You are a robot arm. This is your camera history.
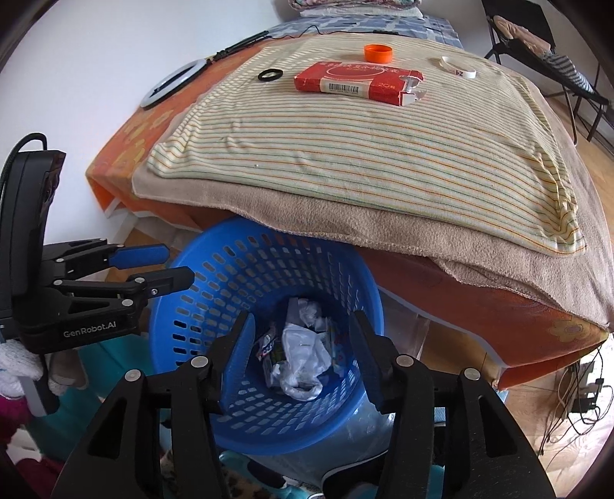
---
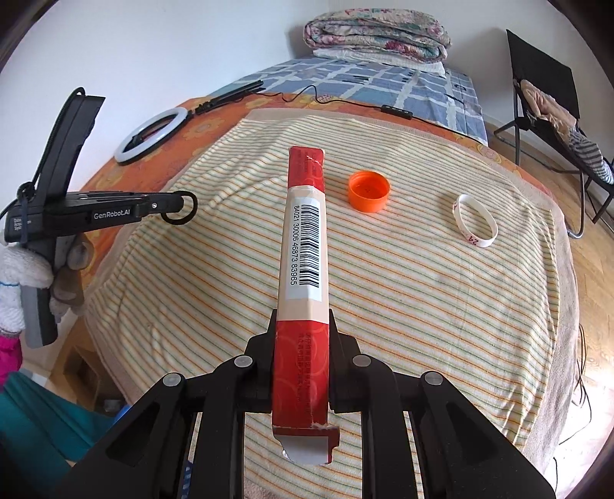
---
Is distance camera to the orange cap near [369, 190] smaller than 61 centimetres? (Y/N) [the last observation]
Y

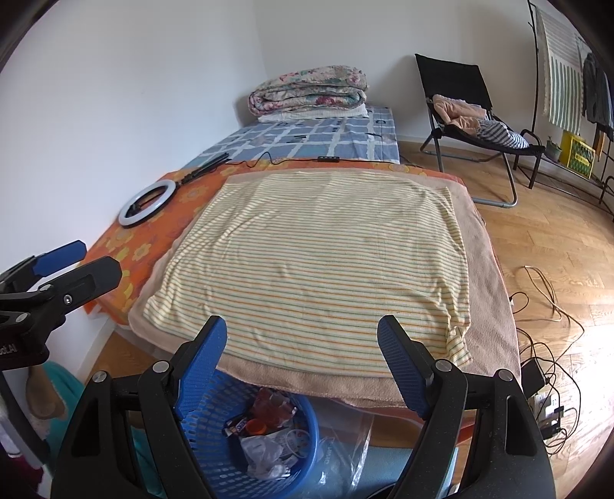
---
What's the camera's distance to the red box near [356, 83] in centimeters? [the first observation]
20.5 centimetres

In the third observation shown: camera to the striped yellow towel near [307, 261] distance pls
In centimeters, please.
38.5 centimetres

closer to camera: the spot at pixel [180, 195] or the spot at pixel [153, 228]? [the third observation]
the spot at pixel [153, 228]

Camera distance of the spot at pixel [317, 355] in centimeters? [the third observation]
27.5 centimetres

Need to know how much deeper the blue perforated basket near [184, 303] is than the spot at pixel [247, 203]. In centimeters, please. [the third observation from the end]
8.0 centimetres

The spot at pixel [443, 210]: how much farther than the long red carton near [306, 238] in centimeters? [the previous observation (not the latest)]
14.7 centimetres

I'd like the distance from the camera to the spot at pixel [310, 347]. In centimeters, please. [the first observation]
35.1 centimetres

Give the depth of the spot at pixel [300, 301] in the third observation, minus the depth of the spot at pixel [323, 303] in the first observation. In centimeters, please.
-8.4 centimetres

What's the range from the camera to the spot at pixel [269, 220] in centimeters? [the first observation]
18.8 centimetres

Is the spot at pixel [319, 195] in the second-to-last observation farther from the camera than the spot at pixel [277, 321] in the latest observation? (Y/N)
N

